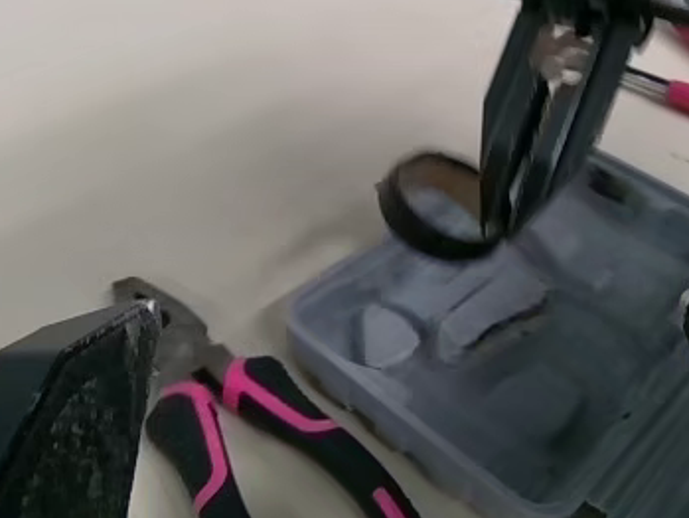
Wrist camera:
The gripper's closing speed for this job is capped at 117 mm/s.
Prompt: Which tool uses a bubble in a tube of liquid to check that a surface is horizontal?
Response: A spirit level

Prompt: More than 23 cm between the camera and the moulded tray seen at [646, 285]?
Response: Yes

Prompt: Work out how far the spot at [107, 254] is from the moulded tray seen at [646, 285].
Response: 21.6 cm

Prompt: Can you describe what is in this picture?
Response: A dark gripper holds a roll of tape or similar ring above an open grey moulded case, with black and pink pliers lying beside it on a pale surface.

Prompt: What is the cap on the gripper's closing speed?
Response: 117 mm/s

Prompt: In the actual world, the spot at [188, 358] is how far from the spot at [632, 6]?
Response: 17.1 cm

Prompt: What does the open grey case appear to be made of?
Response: Moulded plastic

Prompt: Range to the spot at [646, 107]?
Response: 45.7 cm

